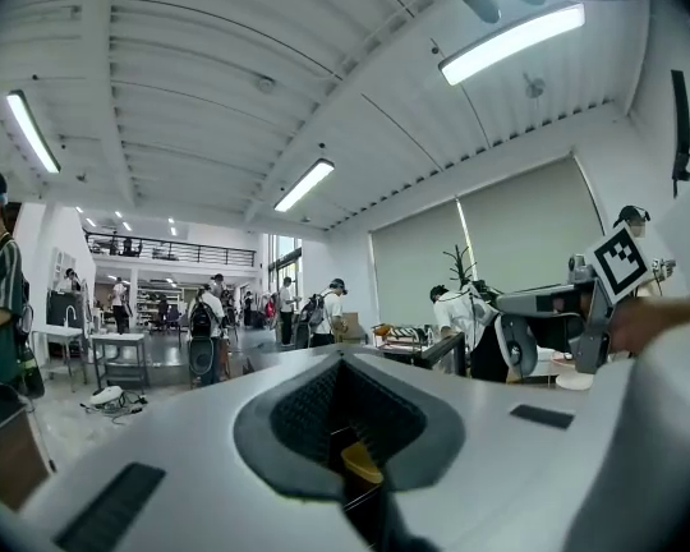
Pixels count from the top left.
How far back from the lens is the spot at x=423, y=242 (m)?
Answer:
2.84 m
Depth to the spot at x=299, y=229, please. In m, please.
Answer:
3.66 m
how far between the spot at x=464, y=134 and the spot at x=429, y=325
In m, please.
Answer:
2.52 m
which is deeper the spot at x=429, y=325 or the spot at x=221, y=325
Answer:
The spot at x=429, y=325
Tell me the distance from the camera to the spot at x=487, y=258. In m, please.
Answer:
2.19 m
Check which of the spot at x=464, y=134 and the spot at x=491, y=245 is farther from the camera.
Answer:
The spot at x=491, y=245
How far do you reckon the spot at x=299, y=229 is from the spot at x=423, y=242 (m)?
Answer:
2.31 m
The spot at x=221, y=325 to the spot at x=491, y=245, how far (m)?
Answer:
3.65 m
